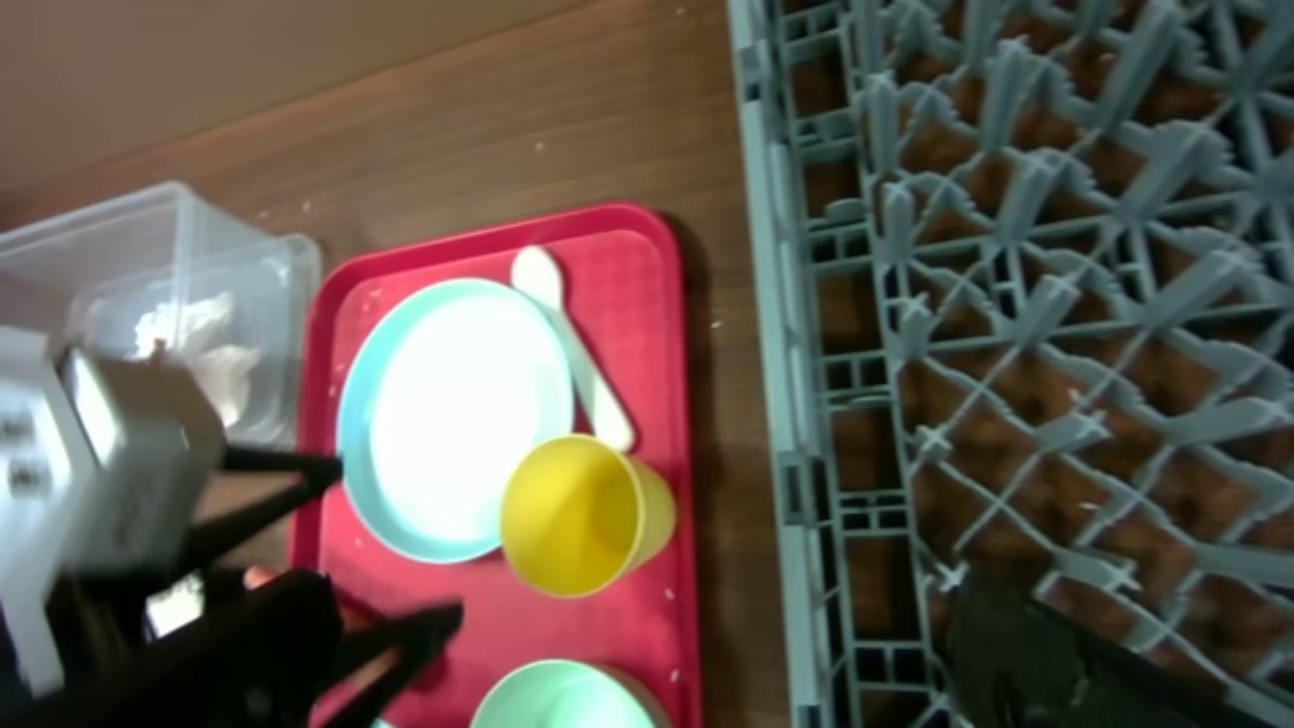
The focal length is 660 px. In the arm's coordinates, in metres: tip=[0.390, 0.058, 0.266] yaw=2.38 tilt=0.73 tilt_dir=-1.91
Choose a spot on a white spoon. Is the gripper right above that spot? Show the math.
White spoon: at (536, 274)
Going straight down, the gripper lands at: (794, 547)
Gap right in the picture ≈ -0.171 m
Gap up in the picture ≈ 0.165 m
Picture right, in the arm's axes = (cos(yaw), sin(yaw)) = (cos(2.38), sin(2.38)) = (-0.724, 0.690)
Picture up, in the arm's axes = (-sin(yaw), cos(yaw)) = (-0.690, -0.724)
Move = gap right · picture right + gap up · picture up = -0.171 · (-0.724, 0.690) + 0.165 · (-0.690, -0.724) = (0.010, -0.237) m
Goal = tip + move = (0.390, 0.058) + (0.010, -0.237) = (0.400, -0.179) m
Length of the move = √(0.010² + (-0.237)²) = 0.237 m
Lined up (within 0.02 m)? 0.237 ≥ 0.02, so no
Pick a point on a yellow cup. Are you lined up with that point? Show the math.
Yellow cup: at (591, 514)
Going straight down, the gripper lands at: (794, 547)
Gap right in the picture ≈ -0.124 m
Gap up in the picture ≈ 0.011 m
Picture right, in the arm's axes = (cos(yaw), sin(yaw)) = (cos(2.38), sin(2.38)) = (-0.724, 0.690)
Picture up, in the arm's axes = (-sin(yaw), cos(yaw)) = (-0.690, -0.724)
Move = gap right · picture right + gap up · picture up = -0.124 · (-0.724, 0.690) + 0.011 · (-0.690, -0.724) = (0.082, -0.094) m
Goal = tip + move = (0.390, 0.058) + (0.082, -0.094) = (0.472, -0.036) m
Length of the move = √(0.082² + (-0.094)²) = 0.125 m
Lined up (within 0.02 m)? 0.125 ≥ 0.02, so no
